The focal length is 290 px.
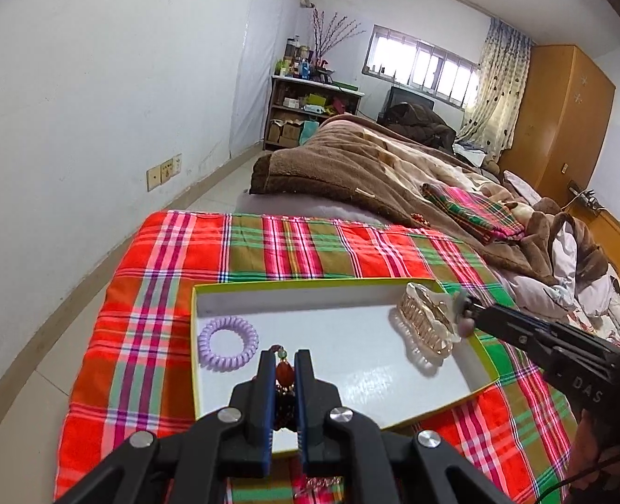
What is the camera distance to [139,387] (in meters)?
0.173

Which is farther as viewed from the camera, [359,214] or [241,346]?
[359,214]

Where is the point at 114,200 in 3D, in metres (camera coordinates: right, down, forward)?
(-0.660, -0.196, 0.808)

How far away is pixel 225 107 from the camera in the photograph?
1.426 meters

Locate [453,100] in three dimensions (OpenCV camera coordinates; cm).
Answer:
(137.0, -146.1, 219.2)

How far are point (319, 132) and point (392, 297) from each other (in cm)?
98.8

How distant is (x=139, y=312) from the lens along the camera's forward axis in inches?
9.06

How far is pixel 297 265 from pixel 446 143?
2399mm

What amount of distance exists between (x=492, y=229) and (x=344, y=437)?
781 millimetres

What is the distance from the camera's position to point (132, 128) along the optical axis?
78.1cm

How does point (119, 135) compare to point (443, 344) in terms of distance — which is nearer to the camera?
point (443, 344)

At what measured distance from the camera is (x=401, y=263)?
38.7cm

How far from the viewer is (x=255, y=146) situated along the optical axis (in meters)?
2.125

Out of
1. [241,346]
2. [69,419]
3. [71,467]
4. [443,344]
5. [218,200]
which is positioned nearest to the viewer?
[71,467]

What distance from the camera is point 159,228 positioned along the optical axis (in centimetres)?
33.3

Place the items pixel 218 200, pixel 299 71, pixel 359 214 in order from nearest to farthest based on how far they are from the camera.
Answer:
pixel 359 214, pixel 218 200, pixel 299 71

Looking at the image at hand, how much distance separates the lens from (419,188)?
2.931ft

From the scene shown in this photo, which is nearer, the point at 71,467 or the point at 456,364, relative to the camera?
the point at 71,467

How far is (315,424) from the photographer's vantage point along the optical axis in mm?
67

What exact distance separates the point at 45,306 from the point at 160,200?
0.675m

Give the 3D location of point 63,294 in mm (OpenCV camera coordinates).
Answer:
(-749, 106, 627)

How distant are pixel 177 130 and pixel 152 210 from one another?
1.206 ft

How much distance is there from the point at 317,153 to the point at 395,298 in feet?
1.409
